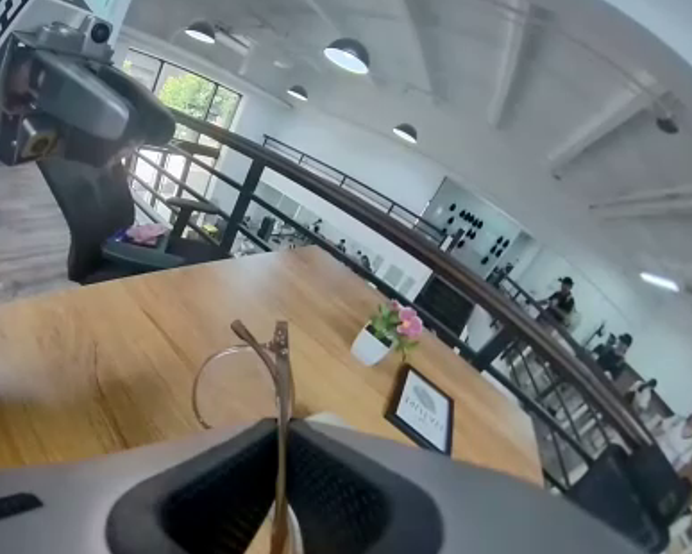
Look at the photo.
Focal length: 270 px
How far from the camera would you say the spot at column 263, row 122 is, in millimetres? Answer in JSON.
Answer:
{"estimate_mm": 6440}
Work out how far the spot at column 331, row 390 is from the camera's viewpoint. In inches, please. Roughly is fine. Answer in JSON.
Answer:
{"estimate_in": 17}
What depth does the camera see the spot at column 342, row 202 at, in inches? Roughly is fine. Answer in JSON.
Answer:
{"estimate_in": 42}
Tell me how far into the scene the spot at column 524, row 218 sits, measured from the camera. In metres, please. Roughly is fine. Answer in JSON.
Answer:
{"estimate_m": 5.22}
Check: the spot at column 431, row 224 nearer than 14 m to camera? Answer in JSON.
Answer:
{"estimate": true}
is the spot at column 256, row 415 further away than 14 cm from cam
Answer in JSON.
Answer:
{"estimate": true}
